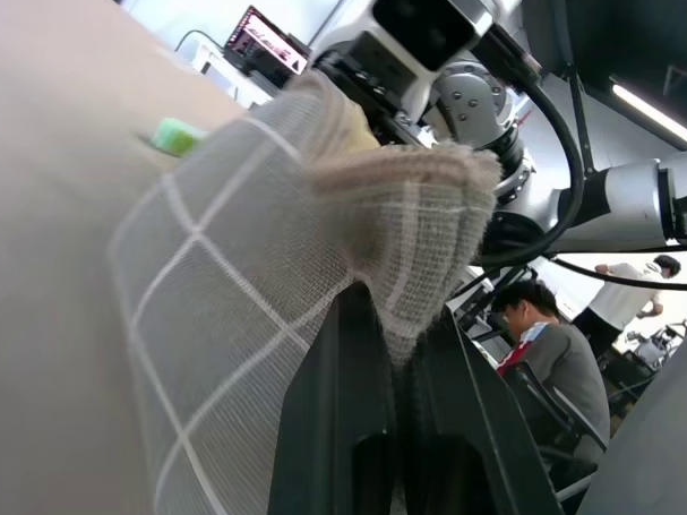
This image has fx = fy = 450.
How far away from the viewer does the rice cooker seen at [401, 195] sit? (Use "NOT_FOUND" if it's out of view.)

NOT_FOUND

distance camera the spot at [188, 421]

Relative to the camera, the spot at [188, 421] sits at a depth of 10.5 centimetres.

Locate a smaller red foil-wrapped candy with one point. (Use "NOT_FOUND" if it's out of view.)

NOT_FOUND

